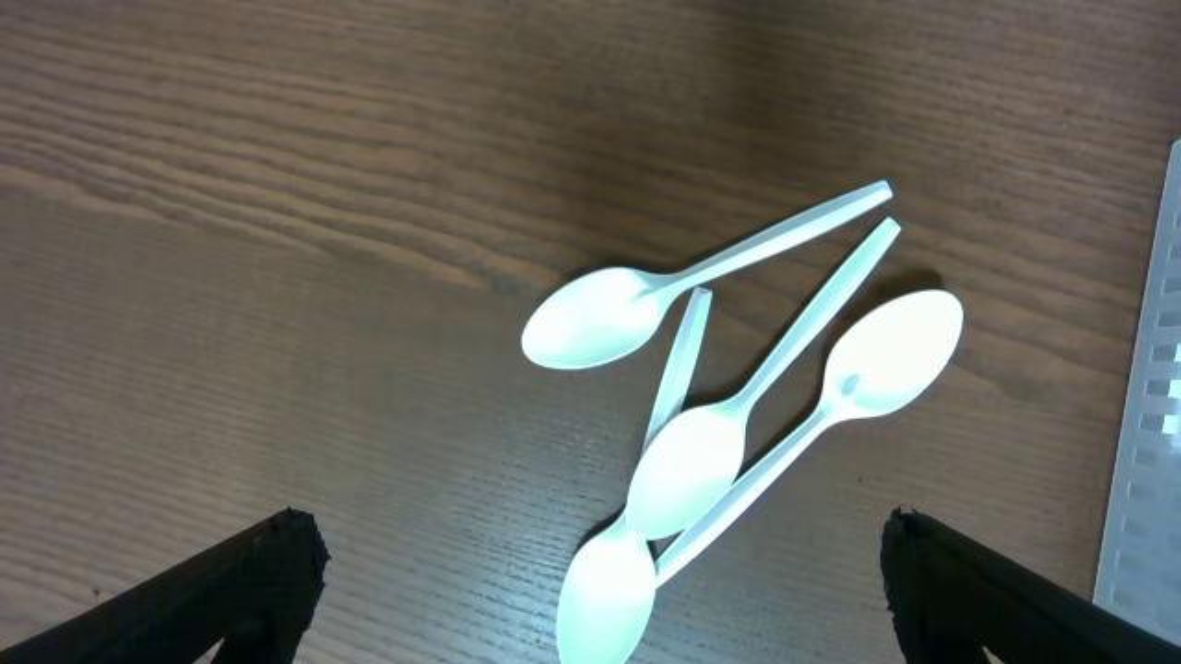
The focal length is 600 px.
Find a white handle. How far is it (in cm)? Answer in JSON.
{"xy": [835, 213], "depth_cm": 25.3}
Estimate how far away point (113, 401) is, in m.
0.275
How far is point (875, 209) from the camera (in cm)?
25.3
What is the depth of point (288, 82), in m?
0.276
